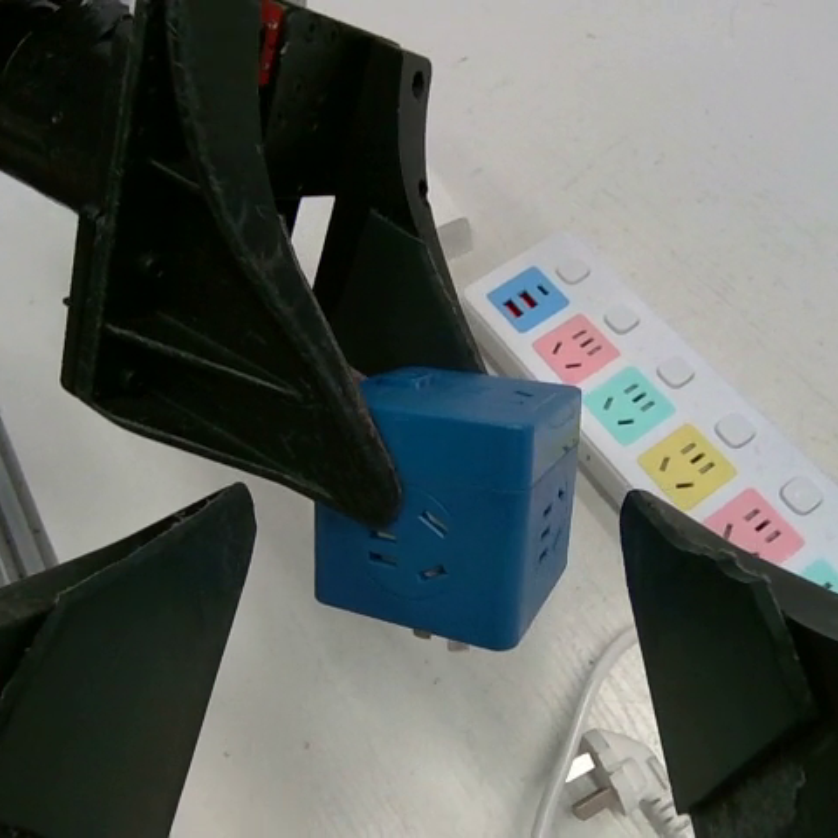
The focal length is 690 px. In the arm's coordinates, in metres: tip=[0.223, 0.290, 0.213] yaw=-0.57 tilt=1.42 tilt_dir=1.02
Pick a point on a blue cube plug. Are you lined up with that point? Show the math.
Blue cube plug: pixel (467, 566)
Going straight down, the gripper lands at: (447, 536)
Offset right in the image ≈ 0.004 m
Offset up in the image ≈ -0.006 m
Image right, in the arm's axes = (cos(yaw), sin(yaw)) = (cos(-0.57), sin(-0.57)) = (0.842, -0.540)
Image up, in the arm's axes = (-sin(yaw), cos(yaw)) = (0.540, 0.842)
Move = offset right × image right + offset up × image up = 0.004 × (0.842, -0.540) + (-0.006) × (0.540, 0.842) = (0.000, -0.007) m
New position = tip + move = (0.223, 0.290) + (0.000, -0.007) = (0.223, 0.283) m
Length of the move = √(0.000² + (-0.007)²) = 0.007 m
Lined up (within 0.02 m)? 0.007 < 0.02, so yes
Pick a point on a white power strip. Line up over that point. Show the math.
White power strip: pixel (667, 432)
Going straight down, the gripper lands at: (447, 536)
Offset right in the image ≈ 0.085 m
Offset up in the image ≈ 0.106 m
Image right, in the arm's axes = (cos(yaw), sin(yaw)) = (cos(-0.57), sin(-0.57)) = (0.842, -0.540)
Image up, in the arm's axes = (-sin(yaw), cos(yaw)) = (0.540, 0.842)
Move = offset right × image right + offset up × image up = 0.085 × (0.842, -0.540) + 0.106 × (0.540, 0.842) = (0.129, 0.043) m
New position = tip + move = (0.223, 0.290) + (0.129, 0.043) = (0.352, 0.333) m
Length of the move = √(0.129² + 0.043²) = 0.136 m
Lined up before moving (within 0.02 m)? 0.136 ≥ 0.02, so no
